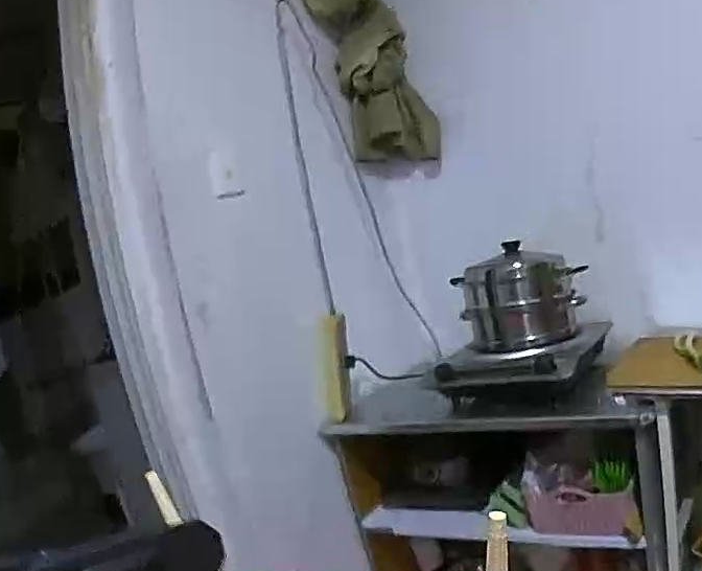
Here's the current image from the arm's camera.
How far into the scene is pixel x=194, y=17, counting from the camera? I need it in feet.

About 4.2 ft.

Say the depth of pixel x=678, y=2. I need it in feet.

Its depth is about 4.2 ft.

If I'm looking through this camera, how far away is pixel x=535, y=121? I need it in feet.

Estimated at 5.0 ft.

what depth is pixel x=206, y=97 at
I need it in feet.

Estimated at 4.2 ft.

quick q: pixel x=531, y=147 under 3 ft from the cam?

No

